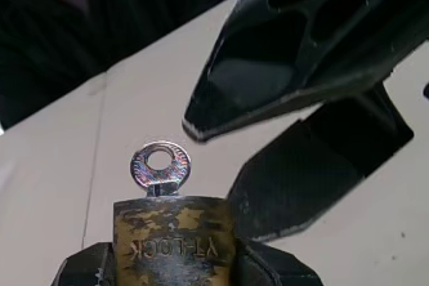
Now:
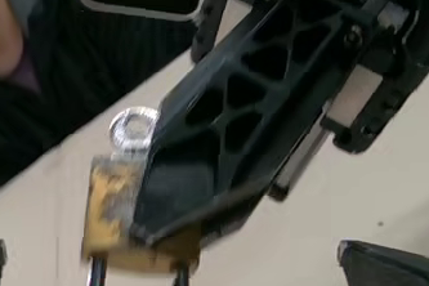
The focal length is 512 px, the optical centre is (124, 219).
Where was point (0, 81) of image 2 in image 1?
out of view
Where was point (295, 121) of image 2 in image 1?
moved
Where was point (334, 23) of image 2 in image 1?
moved
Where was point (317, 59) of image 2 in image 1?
moved
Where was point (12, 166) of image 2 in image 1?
[53, 88]
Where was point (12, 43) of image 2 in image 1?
out of view
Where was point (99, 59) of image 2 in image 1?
out of view
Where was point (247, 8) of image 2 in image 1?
out of view
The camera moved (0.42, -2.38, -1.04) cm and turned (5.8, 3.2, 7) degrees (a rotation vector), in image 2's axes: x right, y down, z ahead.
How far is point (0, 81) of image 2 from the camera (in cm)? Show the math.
Match in image 1: out of view, so can't triangulate
Depth by eye ≈ 79.5 cm
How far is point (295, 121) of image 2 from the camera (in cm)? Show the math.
Match in image 1: it moved, so can't triangulate
Depth by eye ≈ 10.8 cm
